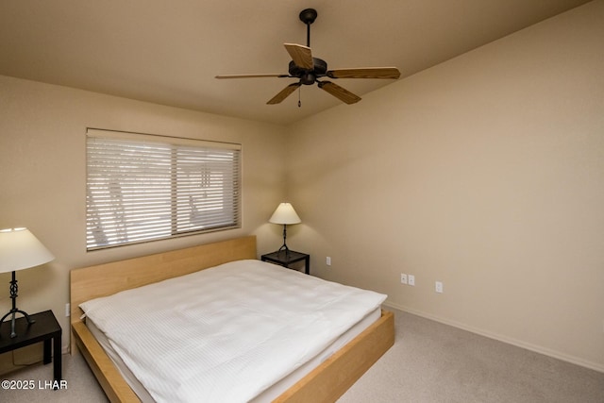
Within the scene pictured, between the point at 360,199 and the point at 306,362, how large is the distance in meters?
2.32

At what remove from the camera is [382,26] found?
2.19m

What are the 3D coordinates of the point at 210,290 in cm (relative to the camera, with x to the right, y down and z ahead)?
(-86, 84, 258)

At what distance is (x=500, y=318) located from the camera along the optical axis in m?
2.61

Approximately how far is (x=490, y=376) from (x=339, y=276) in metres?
2.04

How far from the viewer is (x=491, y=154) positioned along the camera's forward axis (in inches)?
103

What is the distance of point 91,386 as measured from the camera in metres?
2.03

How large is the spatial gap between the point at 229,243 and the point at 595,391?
3591 mm

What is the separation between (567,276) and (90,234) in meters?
4.30

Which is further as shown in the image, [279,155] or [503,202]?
[279,155]

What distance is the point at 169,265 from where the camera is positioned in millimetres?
3037

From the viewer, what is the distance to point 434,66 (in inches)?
116

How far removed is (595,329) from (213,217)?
3918 mm

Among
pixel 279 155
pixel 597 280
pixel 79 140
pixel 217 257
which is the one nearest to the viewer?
pixel 597 280

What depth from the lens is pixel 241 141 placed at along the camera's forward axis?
3889 millimetres

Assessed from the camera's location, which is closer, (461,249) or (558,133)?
(558,133)

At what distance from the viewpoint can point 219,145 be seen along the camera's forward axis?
11.9 ft

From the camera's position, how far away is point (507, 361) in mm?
2287

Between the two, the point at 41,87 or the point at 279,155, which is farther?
the point at 279,155

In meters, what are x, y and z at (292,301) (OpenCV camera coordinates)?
(-0.08, 0.85, 2.32)

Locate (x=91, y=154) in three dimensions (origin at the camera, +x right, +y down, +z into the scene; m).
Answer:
(-2.04, -0.46, 2.63)

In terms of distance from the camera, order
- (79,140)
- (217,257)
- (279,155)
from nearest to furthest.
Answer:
(79,140), (217,257), (279,155)

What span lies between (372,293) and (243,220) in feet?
7.12
